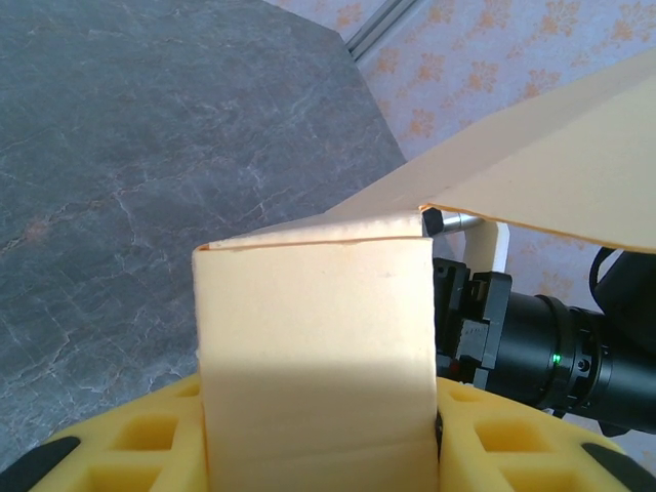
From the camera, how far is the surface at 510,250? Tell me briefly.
The surface at 510,250 is at a depth of 0.634 m.
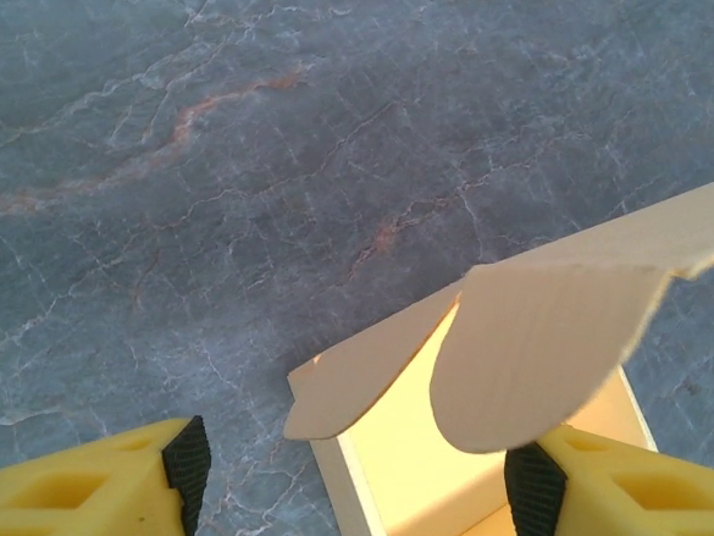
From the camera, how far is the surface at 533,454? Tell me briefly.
The surface at 533,454 is at a depth of 0.081 m.
